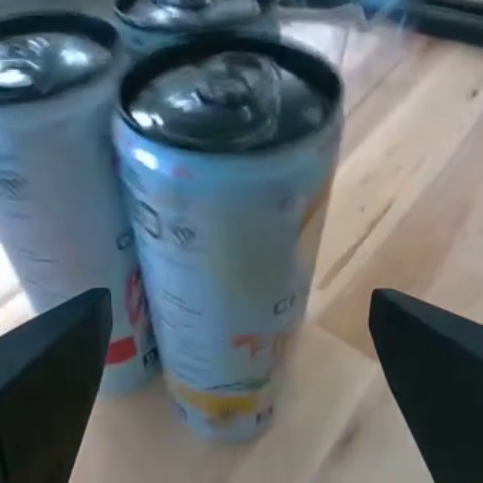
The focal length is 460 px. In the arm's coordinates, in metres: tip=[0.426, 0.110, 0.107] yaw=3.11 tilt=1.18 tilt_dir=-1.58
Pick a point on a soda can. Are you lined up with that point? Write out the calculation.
Soda can: pixel (184, 4)
Spot straight below the gripper: below the picture
Gap right in the picture ≈ -0.015 m
Gap up in the picture ≈ 0.088 m
Picture right, in the arm's axes = (cos(yaw), sin(yaw)) = (cos(3.11), sin(3.11)) = (-1.000, 0.032)
Picture up, in the arm's axes = (-sin(yaw), cos(yaw)) = (-0.032, -1.000)
Move = gap right · picture right + gap up · picture up = -0.015 · (-1.000, 0.032) + 0.088 · (-0.032, -1.000) = (0.012, -0.088) m
Target = tip + move = (0.426, 0.110) + (0.012, -0.088) = (0.438, 0.022) m
Length of the move = √(0.012² + (-0.088)²) = 0.089 m
Lined up (within 0.02 m)? 0.089 ≥ 0.02, so no
